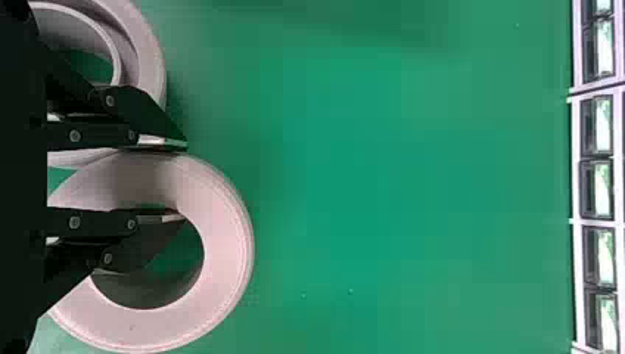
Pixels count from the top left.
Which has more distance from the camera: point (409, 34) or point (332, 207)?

Point (409, 34).

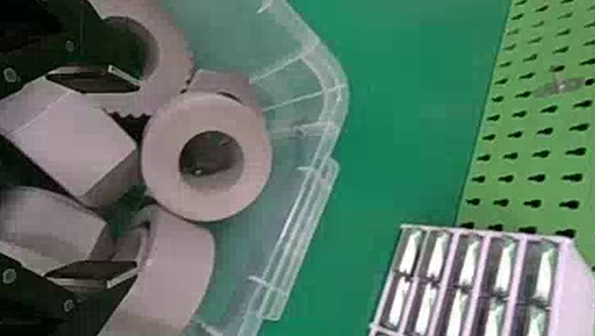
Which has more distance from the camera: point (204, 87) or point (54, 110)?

Point (204, 87).

